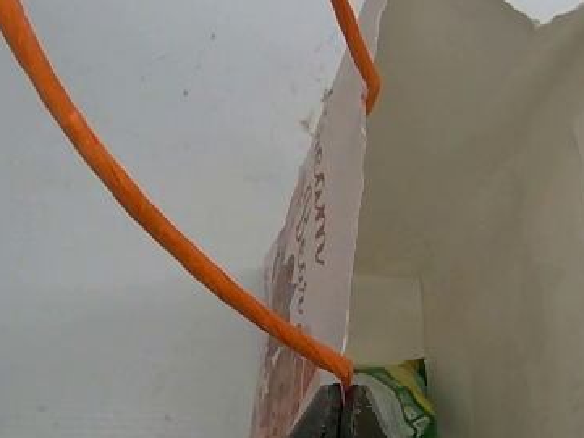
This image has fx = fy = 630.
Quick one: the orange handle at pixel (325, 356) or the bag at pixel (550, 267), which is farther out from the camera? bag
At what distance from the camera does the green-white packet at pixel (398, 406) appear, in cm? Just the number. 37
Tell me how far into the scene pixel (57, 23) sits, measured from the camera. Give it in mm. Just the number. 524
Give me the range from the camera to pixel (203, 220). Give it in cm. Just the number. 45
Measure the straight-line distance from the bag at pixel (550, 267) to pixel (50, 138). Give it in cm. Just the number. 36
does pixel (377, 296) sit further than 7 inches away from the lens yes
